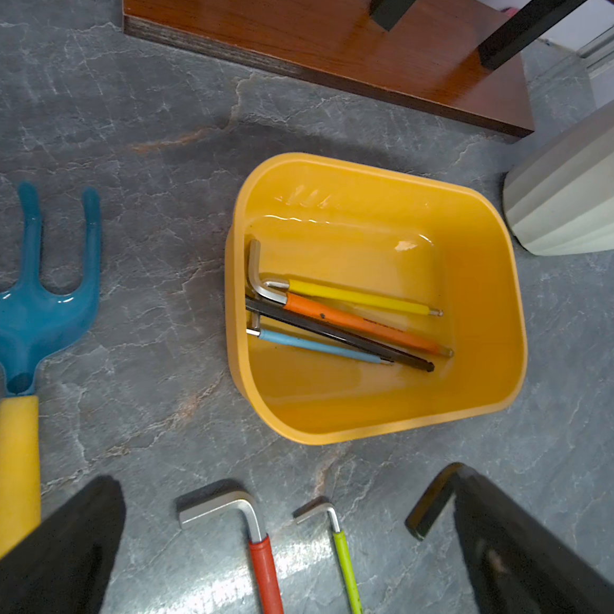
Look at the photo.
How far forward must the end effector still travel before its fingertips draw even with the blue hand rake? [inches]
4.2 inches
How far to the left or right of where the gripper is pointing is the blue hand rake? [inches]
Left: 5.6 inches
